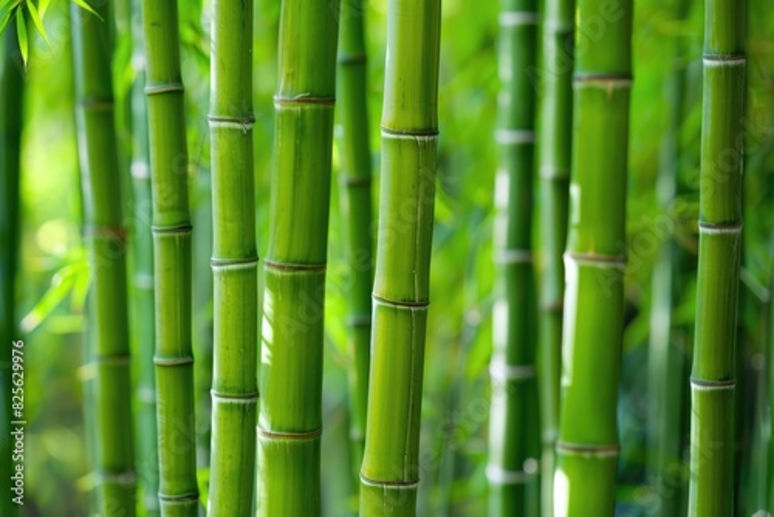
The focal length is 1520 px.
what is distance of the bamboo segment joint @ <290, 435> to the camera
In metres, please. Number only. Answer: 1.68
What's the 3D distance the green leaf @ <22, 34> to the bamboo segment joint @ <290, 435> in metres? Number only. Answer: 0.53
Give me the longest visible dimension of the bamboo segment joint @ <290, 435>. In metres, please. Number only. Answer: 0.07
